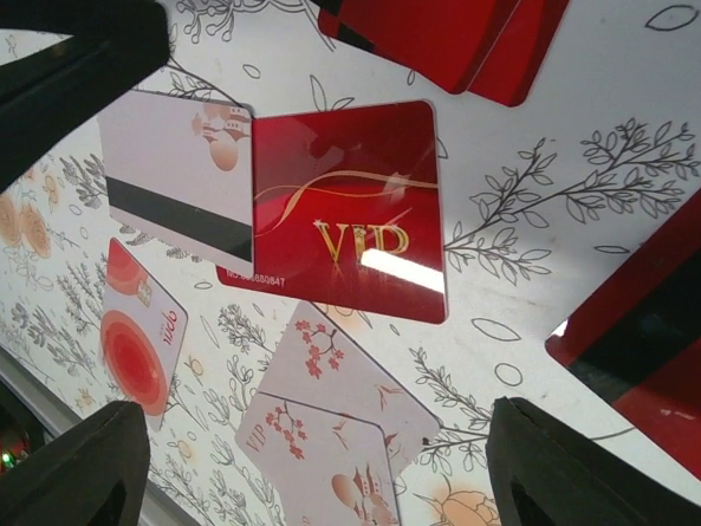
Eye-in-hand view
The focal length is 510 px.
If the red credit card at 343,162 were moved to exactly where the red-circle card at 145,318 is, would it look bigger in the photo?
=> no
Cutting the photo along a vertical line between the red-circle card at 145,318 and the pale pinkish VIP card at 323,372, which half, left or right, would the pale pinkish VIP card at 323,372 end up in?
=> right
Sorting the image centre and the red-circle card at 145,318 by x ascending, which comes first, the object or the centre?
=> the object
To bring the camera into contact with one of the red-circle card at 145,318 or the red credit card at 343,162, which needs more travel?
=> the red-circle card
